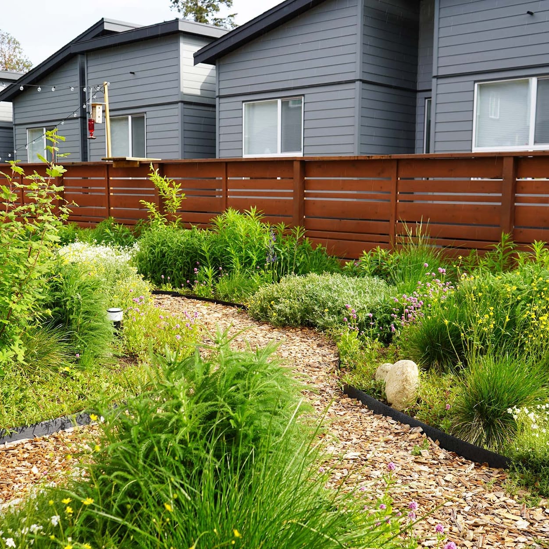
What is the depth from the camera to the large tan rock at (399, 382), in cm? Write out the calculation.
Edges: (400, 360), (401, 411)
True size across the view ≈ 32.5 cm
Size in pixels = sqrt((401 - 400)^2 + (411 - 360)^2) = 51 px
Focal length ≈ 670 px
Distance = focal length * true size / size in pixels = 670 * 32.5 / 51 = 427.0 cm
